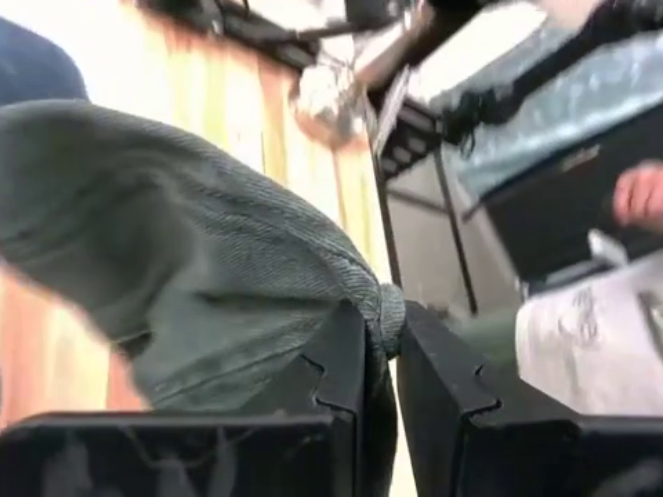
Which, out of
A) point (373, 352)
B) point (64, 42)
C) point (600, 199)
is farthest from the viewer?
point (600, 199)

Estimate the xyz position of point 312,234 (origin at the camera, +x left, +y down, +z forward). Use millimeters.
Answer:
(4, -3, 104)

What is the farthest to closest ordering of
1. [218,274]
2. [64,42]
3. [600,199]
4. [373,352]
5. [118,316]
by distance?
1. [600,199]
2. [64,42]
3. [118,316]
4. [218,274]
5. [373,352]

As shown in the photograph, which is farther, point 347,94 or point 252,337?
point 347,94

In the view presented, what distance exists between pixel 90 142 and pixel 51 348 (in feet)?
1.13

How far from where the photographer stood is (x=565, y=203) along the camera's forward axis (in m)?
2.65

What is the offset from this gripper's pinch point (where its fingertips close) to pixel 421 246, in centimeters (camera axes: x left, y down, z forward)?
(-48.3, -3.1, 232.7)

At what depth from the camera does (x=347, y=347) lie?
7.9 centimetres

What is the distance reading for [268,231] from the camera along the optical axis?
0.355 feet

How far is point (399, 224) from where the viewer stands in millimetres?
2390

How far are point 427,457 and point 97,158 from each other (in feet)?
0.36

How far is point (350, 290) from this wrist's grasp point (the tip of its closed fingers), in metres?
0.02

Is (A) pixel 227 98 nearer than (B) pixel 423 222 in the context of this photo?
Yes

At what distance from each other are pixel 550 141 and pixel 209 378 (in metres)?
3.00

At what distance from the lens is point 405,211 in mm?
2458

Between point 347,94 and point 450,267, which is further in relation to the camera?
point 450,267

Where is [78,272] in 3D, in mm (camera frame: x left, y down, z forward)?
(78, 7, 139)

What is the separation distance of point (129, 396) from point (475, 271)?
2.53m

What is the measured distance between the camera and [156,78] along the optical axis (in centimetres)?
57.5

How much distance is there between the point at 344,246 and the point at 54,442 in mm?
73

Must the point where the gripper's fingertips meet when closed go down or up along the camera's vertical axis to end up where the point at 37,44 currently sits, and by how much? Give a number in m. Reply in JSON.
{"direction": "up", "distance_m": 0.149}

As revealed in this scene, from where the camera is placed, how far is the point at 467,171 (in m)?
2.97

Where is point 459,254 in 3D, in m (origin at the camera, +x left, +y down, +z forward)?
(-0.766, 0.037, 2.660)

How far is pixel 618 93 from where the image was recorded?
245.5 cm

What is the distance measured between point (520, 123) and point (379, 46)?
241.3 cm

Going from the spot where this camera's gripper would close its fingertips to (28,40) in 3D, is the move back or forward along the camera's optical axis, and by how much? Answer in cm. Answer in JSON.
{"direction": "forward", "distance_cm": 17.3}

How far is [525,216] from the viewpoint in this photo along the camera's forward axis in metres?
2.83
